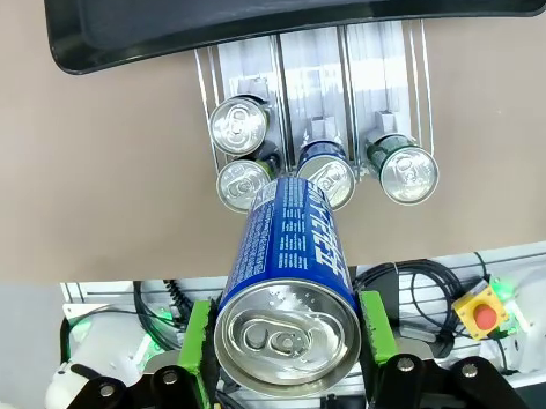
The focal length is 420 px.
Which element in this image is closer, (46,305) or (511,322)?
(511,322)

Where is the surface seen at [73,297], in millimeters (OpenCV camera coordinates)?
(-403, 190, 770)

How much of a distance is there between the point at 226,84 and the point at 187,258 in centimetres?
23.6

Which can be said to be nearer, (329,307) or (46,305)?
(329,307)

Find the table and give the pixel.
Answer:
(60, 188)

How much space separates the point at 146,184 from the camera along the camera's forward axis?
0.529m

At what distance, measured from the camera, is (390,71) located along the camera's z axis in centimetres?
45.1

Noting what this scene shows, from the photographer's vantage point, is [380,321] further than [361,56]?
No

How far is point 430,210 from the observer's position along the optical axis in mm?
505

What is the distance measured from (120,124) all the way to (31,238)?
248 millimetres

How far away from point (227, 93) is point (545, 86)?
40.3 cm

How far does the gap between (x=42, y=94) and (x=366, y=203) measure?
1.498 ft

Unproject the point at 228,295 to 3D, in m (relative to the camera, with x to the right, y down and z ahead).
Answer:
(-0.014, 0.029, 0.132)

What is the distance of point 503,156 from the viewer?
0.474 metres

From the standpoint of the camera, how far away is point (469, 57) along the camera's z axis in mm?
442

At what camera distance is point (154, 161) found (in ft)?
1.697

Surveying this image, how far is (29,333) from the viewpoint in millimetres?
1773

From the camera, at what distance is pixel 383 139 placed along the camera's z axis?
1.348ft
